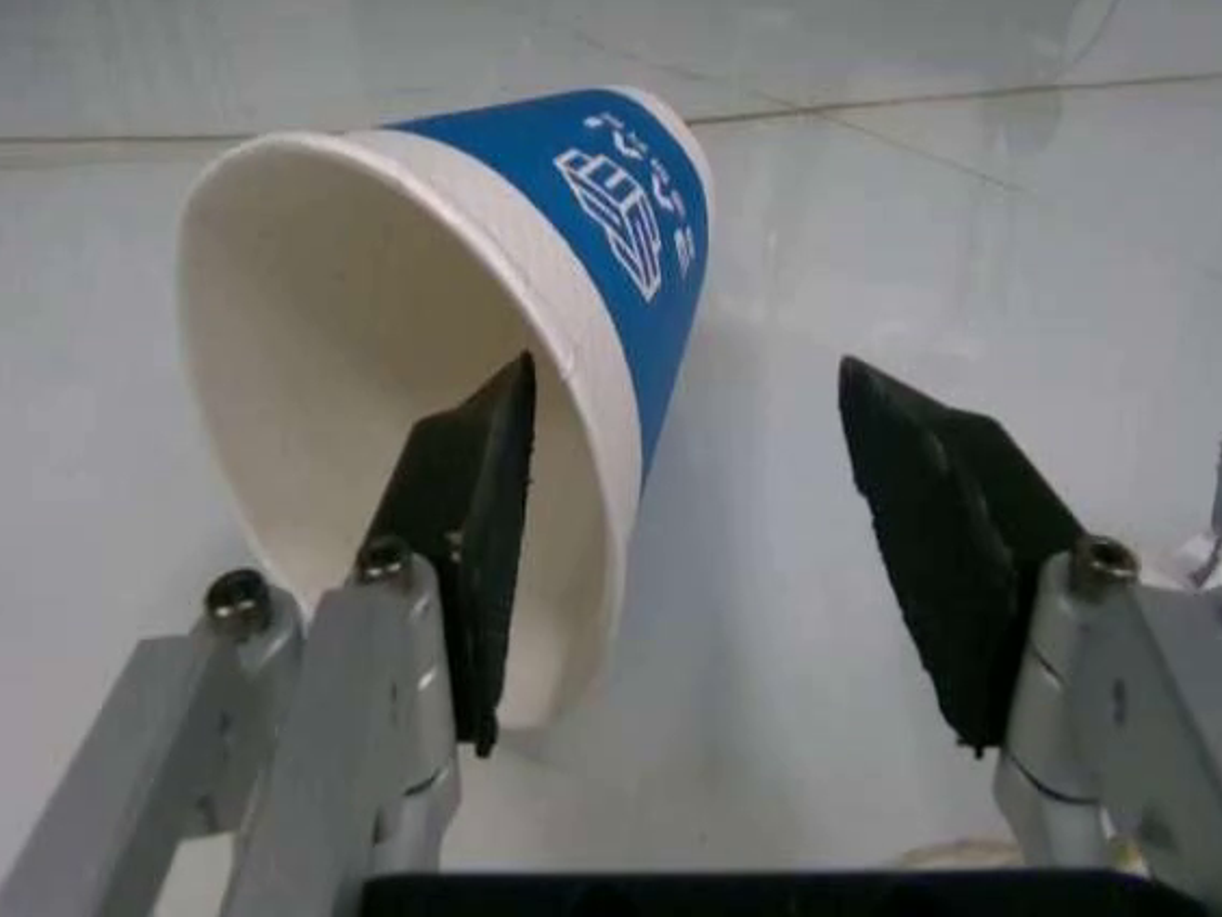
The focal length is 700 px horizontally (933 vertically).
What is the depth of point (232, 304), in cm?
12.7
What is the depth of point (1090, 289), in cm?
24.2
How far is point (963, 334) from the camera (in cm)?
22.2
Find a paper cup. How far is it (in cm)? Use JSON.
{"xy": [495, 207], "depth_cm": 10.5}
